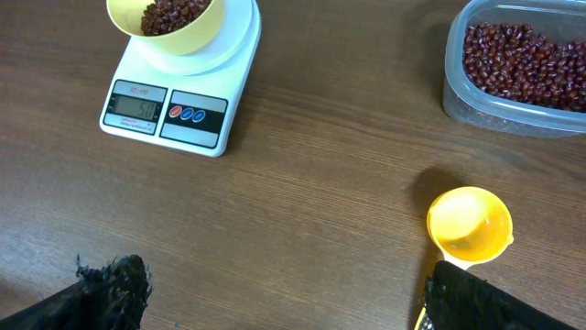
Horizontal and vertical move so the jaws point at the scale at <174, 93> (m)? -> Left by 0.131 m, up by 0.007 m.
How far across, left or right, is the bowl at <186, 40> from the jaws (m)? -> Left by 0.104 m.
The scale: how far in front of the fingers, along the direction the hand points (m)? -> Approx. 0.259 m.
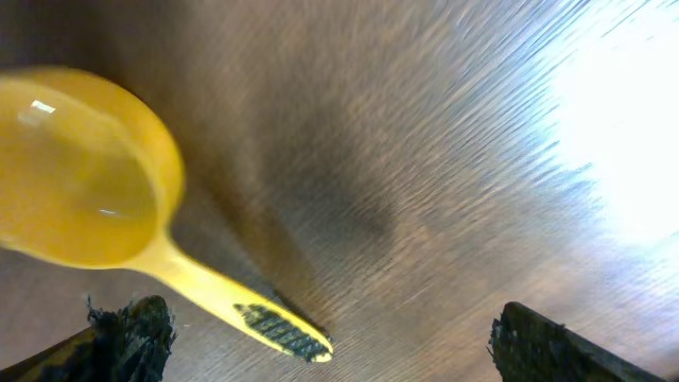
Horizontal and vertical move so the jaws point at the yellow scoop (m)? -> Left by 0.083 m, up by 0.028 m.
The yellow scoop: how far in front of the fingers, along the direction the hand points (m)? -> Approx. 0.036 m.
